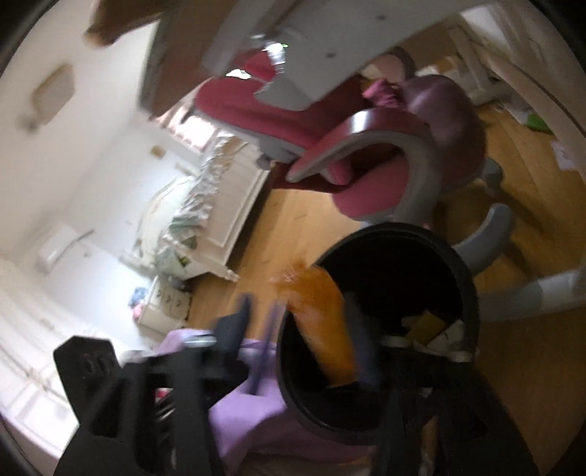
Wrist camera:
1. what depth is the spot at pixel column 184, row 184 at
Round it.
Around 12 ft.
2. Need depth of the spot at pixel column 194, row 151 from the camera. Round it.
Around 12 ft.
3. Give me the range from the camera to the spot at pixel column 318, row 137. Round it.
Around 1 ft.
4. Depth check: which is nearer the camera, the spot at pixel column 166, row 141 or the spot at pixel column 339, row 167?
The spot at pixel column 339, row 167.
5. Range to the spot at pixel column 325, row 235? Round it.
Around 4 ft.
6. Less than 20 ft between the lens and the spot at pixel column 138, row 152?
Yes.
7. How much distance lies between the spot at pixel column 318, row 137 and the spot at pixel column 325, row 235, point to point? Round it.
Around 3 ft.
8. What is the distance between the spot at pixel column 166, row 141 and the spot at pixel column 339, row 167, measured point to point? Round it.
Around 15 ft.
